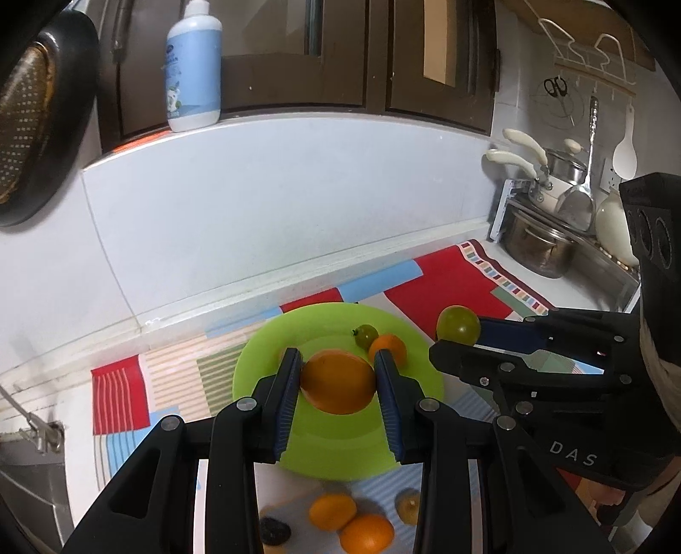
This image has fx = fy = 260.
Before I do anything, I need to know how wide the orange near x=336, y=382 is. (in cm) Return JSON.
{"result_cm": 3.4}
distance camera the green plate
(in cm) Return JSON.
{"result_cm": 20.6}
